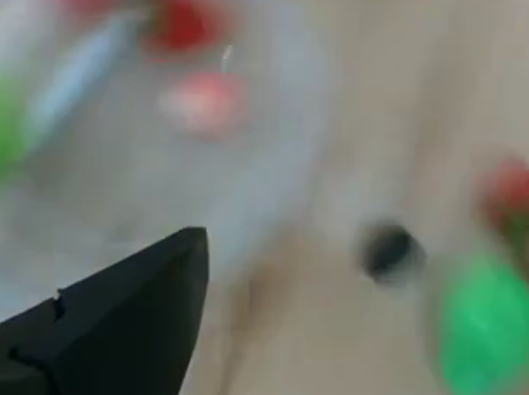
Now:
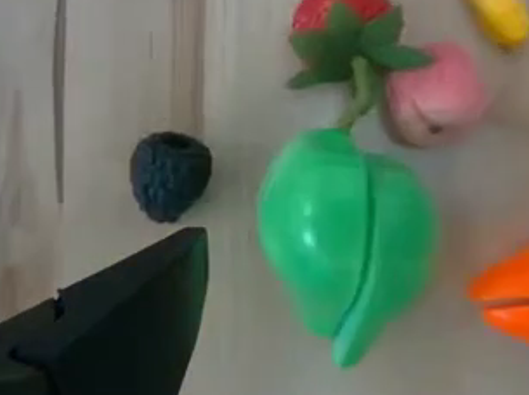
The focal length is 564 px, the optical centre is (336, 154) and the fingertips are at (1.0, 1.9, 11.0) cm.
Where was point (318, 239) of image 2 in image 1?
[490, 329]
